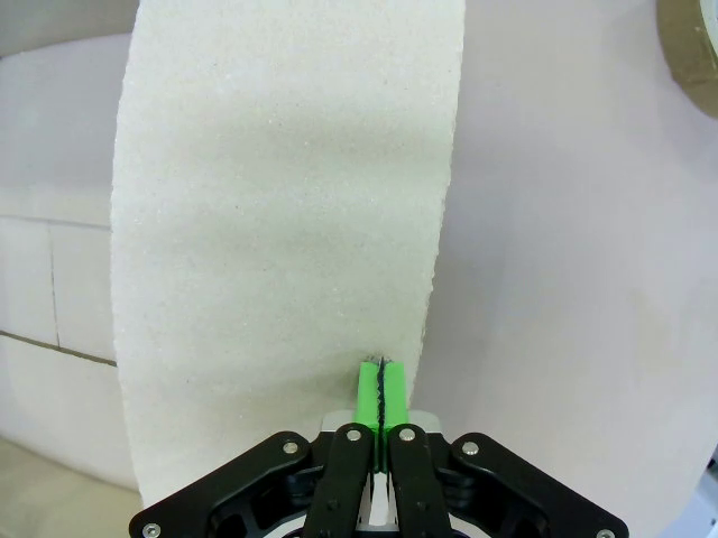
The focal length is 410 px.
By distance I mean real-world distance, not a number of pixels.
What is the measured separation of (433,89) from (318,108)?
0.037 m

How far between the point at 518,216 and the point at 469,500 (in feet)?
0.569

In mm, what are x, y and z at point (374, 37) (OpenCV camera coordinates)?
(4, -75, 112)

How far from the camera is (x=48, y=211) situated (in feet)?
0.713

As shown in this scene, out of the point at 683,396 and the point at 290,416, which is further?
the point at 683,396

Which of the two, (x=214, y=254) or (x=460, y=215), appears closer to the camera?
(x=214, y=254)

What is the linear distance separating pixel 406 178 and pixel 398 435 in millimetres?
77

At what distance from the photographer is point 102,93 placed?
0.202 metres

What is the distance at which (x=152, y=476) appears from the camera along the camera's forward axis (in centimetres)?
13.9

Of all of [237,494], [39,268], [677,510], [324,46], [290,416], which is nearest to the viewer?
[237,494]

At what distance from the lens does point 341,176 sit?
0.123m

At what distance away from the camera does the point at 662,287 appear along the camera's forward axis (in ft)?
0.768

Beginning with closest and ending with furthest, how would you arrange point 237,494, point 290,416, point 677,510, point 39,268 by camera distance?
point 237,494 → point 290,416 → point 39,268 → point 677,510

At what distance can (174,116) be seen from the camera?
0.358ft

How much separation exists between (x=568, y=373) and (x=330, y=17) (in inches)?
9.88

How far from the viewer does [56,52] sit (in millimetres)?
192

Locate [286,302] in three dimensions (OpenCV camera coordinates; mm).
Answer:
(-24, 8, 131)

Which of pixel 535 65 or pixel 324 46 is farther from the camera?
pixel 535 65

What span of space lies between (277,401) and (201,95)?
4.20 inches

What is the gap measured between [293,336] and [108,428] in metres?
0.228

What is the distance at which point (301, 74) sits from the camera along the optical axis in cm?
11.2

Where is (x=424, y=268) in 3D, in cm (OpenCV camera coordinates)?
(2.1, -0.4, 13.5)

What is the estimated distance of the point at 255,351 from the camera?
5.28 inches
